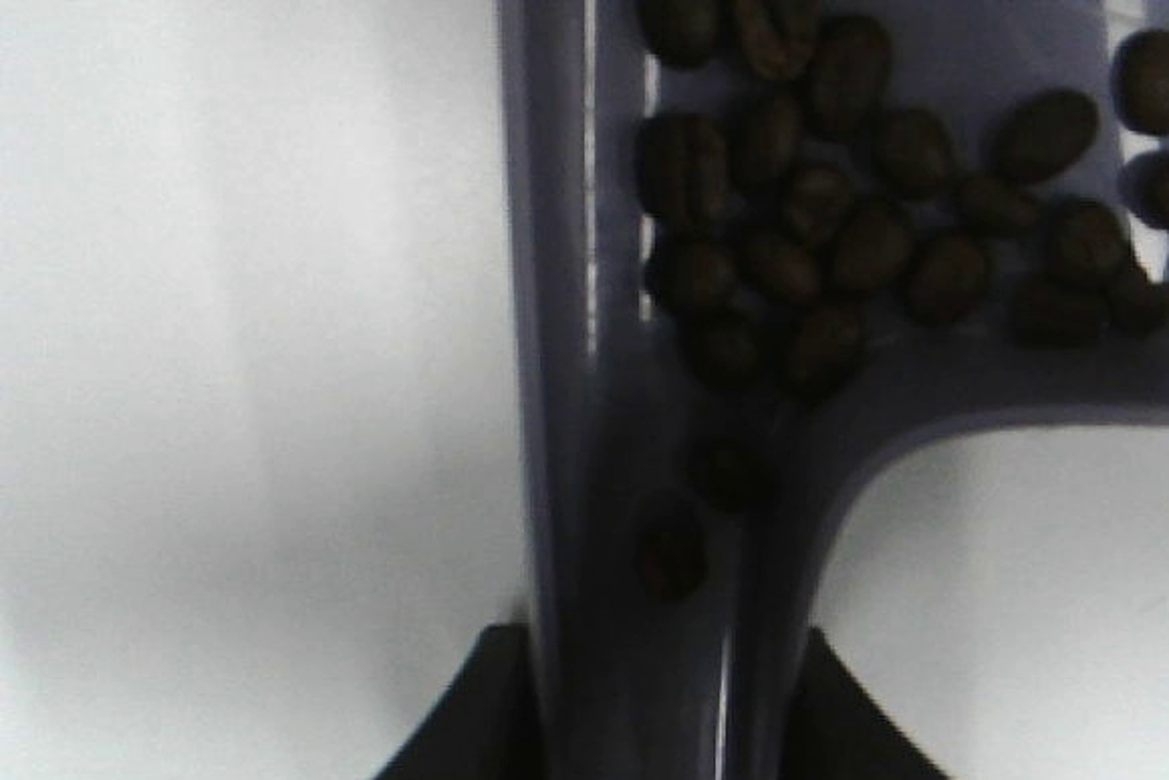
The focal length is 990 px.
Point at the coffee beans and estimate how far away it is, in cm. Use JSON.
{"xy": [889, 182], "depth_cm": 11.7}
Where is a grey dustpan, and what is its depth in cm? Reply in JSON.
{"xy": [625, 406], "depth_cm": 12.6}
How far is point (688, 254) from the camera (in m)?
0.117
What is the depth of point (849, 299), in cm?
12.1
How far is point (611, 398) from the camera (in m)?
0.126
